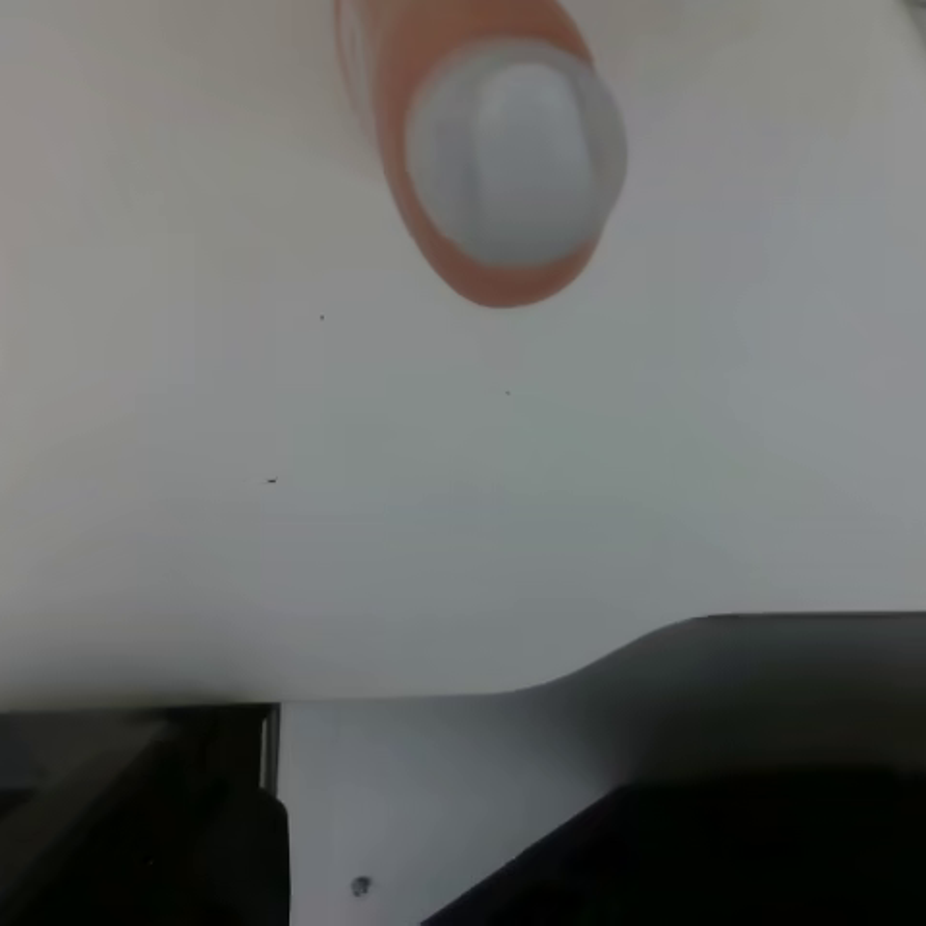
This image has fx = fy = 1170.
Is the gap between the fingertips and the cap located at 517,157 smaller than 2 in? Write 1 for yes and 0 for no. 0
